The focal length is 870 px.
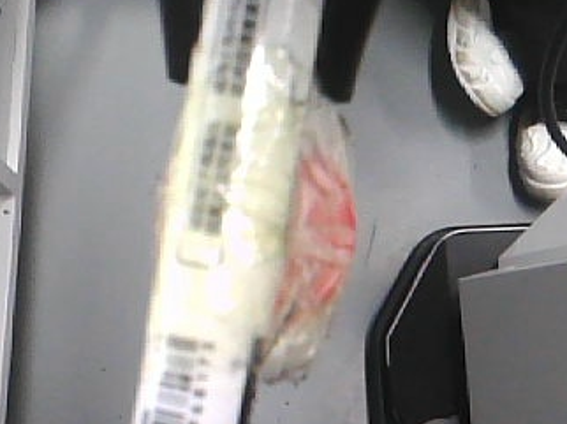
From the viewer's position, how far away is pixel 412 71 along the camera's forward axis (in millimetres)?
1151

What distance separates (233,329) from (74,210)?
1042mm

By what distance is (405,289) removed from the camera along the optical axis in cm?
98.4

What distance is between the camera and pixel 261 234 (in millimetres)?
105

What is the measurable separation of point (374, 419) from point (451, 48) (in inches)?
17.66

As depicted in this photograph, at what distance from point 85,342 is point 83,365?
0.028 metres

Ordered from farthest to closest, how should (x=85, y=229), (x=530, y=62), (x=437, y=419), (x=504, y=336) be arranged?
(x=85, y=229) > (x=530, y=62) > (x=437, y=419) > (x=504, y=336)

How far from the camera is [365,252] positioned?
1090 mm

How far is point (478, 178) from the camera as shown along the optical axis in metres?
1.112

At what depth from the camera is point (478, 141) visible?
112.4 cm

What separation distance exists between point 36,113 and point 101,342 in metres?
0.320

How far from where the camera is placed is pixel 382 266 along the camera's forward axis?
108.5 cm

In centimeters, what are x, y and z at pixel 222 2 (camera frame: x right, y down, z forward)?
(-0.7, -2.6, 10.8)

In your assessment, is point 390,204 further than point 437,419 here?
Yes

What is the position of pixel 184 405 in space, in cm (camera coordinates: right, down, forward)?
(-1.2, 2.3, 10.3)

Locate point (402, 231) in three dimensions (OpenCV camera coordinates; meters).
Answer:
(0.149, 0.025, 1.096)

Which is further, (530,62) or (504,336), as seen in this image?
(530,62)

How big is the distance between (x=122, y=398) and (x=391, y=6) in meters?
0.619

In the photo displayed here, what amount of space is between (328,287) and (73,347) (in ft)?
3.252

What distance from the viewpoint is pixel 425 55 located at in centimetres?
115.6

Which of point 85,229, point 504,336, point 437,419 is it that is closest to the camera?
point 504,336

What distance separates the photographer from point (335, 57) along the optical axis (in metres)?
0.119

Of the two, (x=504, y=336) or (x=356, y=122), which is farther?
(x=356, y=122)
